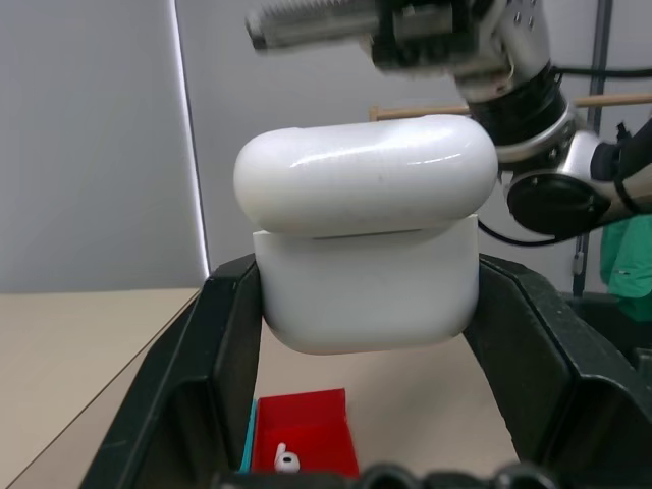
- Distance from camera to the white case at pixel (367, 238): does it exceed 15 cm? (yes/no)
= no
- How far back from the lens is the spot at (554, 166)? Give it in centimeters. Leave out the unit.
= 28.2
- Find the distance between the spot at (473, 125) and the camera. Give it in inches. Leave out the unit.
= 3.1
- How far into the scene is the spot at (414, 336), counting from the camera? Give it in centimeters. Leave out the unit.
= 8.7
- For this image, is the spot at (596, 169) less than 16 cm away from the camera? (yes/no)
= no
